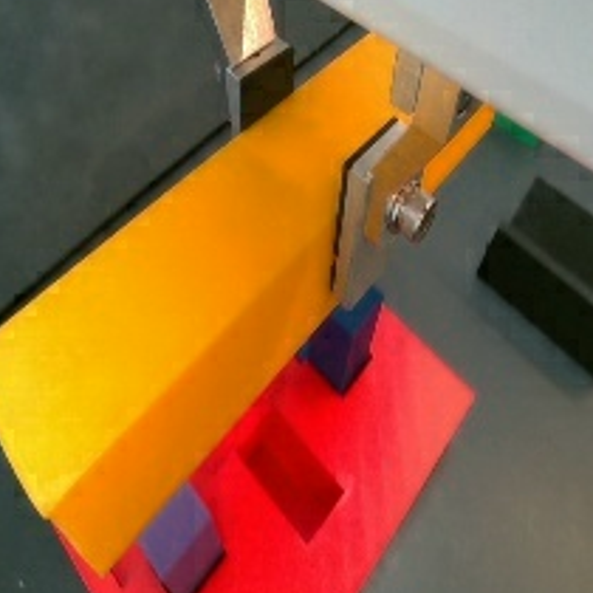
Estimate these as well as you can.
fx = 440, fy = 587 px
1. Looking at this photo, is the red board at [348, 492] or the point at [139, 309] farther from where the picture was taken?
red board at [348, 492]
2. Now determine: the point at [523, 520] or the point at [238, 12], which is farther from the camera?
point at [523, 520]
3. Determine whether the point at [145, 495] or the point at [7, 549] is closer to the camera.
point at [145, 495]
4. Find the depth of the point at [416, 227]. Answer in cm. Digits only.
12.5
